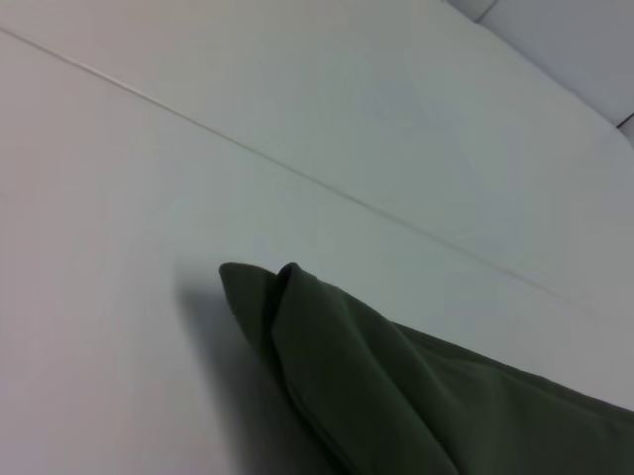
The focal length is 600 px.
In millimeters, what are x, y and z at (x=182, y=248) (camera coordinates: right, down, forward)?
(-56, 3, 265)

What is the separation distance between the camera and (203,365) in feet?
0.766

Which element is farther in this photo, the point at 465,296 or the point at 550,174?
the point at 550,174

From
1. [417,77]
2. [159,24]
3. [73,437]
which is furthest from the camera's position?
[417,77]

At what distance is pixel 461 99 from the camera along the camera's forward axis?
657 mm

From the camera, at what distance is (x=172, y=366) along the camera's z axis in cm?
22.5

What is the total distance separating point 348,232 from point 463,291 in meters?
0.095

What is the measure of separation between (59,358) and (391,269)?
20.6cm

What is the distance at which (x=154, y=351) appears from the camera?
0.734 feet

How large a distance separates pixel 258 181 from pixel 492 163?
0.335 metres

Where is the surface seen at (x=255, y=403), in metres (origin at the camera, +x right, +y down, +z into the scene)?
(-0.021, 0.063, 0.236)

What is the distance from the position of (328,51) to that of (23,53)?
28.3 centimetres

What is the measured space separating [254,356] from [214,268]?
0.045 m

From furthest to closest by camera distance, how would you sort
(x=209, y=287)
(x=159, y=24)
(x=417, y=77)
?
(x=417, y=77), (x=159, y=24), (x=209, y=287)

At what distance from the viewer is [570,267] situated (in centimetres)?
53.9

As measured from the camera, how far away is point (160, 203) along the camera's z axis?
27.4cm

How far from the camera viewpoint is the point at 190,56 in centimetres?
36.9

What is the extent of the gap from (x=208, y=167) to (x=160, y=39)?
0.102 meters

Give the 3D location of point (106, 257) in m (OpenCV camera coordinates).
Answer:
(-0.079, 0.006, 0.237)

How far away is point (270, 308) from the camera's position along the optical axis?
25.8 centimetres

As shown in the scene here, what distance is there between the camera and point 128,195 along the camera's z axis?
0.265 meters

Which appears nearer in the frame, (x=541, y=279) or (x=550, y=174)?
(x=541, y=279)
